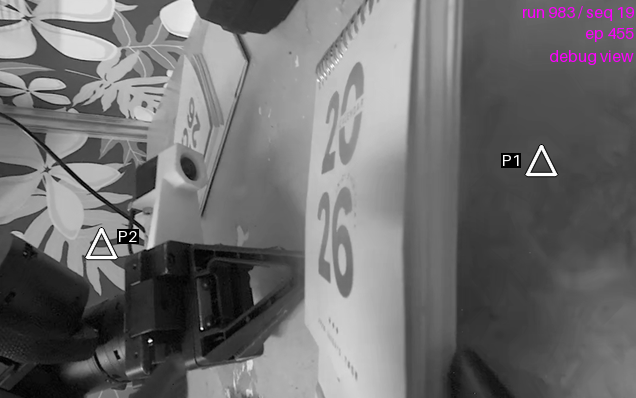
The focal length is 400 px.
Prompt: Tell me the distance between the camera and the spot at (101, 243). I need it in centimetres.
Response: The camera is 88.2 cm from the spot at (101, 243).

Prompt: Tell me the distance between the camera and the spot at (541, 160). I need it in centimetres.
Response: 13.8 cm.

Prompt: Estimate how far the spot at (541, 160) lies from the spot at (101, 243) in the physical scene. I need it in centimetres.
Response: It's about 92.9 cm.

